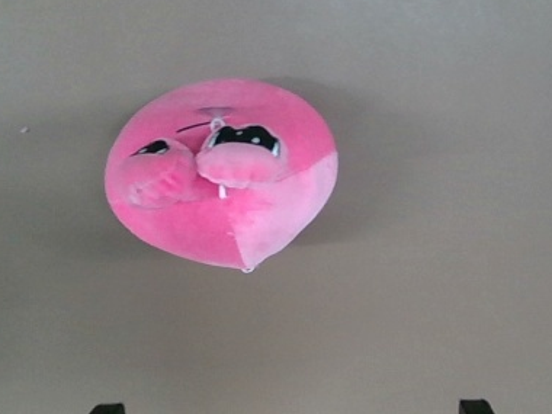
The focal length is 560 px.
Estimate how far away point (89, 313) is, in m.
0.581
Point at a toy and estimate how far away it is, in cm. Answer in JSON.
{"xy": [222, 167], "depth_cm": 35.2}
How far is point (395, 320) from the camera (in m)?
0.595
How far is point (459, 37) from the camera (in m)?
0.513
